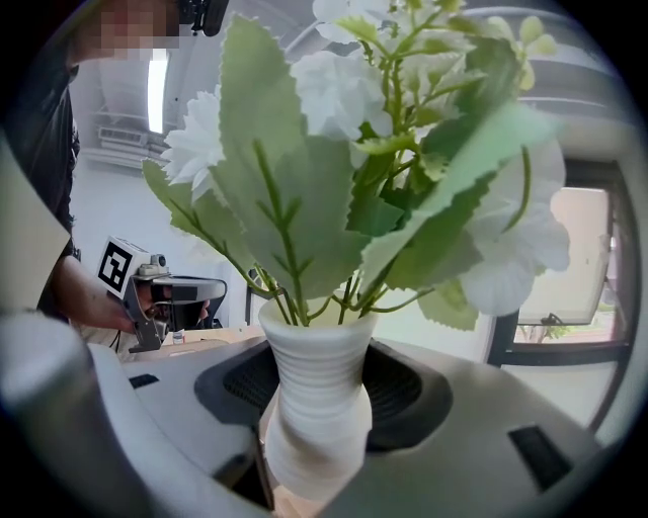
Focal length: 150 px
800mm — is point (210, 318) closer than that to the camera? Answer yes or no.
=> No.
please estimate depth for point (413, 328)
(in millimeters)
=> ~714mm.
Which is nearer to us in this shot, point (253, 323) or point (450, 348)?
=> Point (450, 348).
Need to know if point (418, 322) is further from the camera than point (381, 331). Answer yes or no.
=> No.
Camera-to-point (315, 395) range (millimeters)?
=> ~74mm.
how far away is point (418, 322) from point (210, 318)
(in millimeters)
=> ~1804mm.
